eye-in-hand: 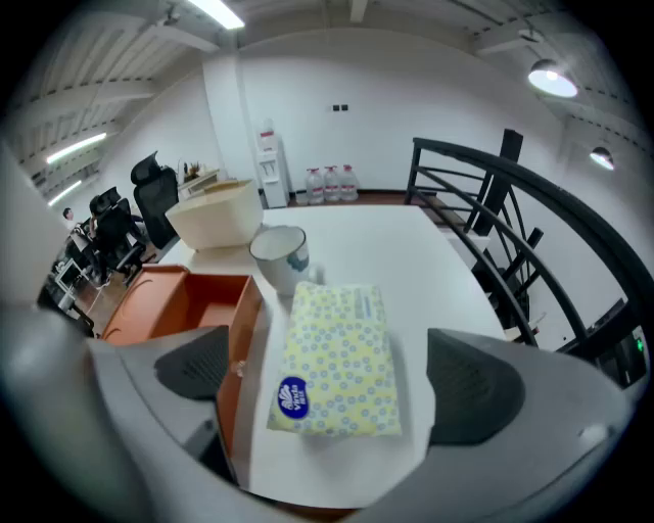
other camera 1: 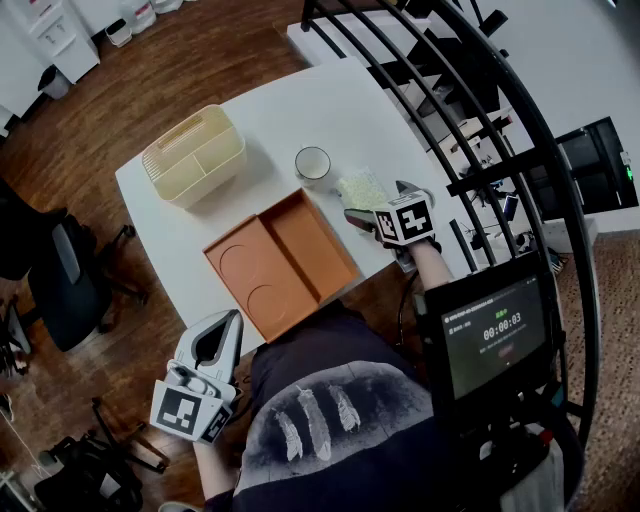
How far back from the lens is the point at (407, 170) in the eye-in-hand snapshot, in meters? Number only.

2.093

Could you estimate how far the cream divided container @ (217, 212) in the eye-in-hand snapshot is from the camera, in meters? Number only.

0.281

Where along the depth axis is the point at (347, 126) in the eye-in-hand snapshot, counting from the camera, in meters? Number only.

1.759

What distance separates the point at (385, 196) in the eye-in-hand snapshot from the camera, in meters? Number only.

2.323

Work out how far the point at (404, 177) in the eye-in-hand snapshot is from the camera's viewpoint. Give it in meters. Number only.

2.172

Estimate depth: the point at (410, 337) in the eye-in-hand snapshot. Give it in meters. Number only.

0.189

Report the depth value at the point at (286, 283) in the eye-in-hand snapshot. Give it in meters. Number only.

0.216

